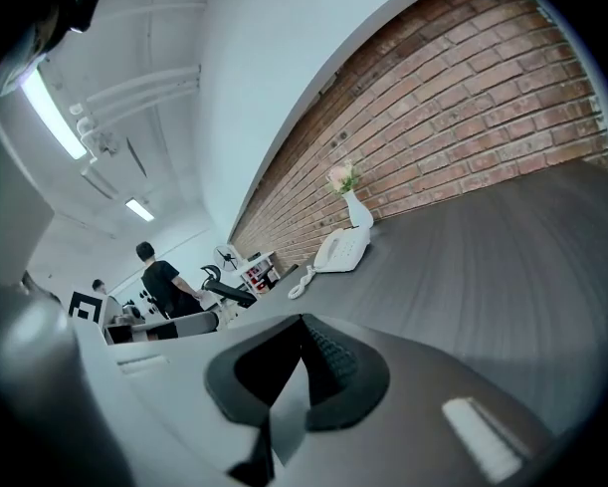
(1) Guess how far point [243, 300] is from the lens. Answer in a sentence.
Solution: Point [243, 300] appears at a camera distance of 1.079 m.
(2) How far from the camera would you say point [315, 234] is? Answer in a sentence.
Solution: The distance from the camera to point [315, 234] is 1.149 m.
(3) At what distance from the camera does the telephone near [341, 251] appear? Answer in a sentence.
Solution: From the lens, the telephone near [341, 251] is about 0.504 m away.
(4) How far is point [370, 206] from me, looking through this camera? Answer in a sentence.
Solution: Point [370, 206] has a depth from the camera of 0.711 m.
(5) Is the distance from the camera to point [434, 212] greater than the distance to point [218, 177]?
Solution: Nope.
(6) What's the spatial distance between the telephone near [341, 251] and point [315, 234]? Answer in a sentence.
Solution: The straight-line distance between the telephone near [341, 251] and point [315, 234] is 0.654 m.
(7) I'd like the distance from the camera to point [233, 159]. Answer in a sentence.
Solution: The range from the camera to point [233, 159] is 1.196 m.
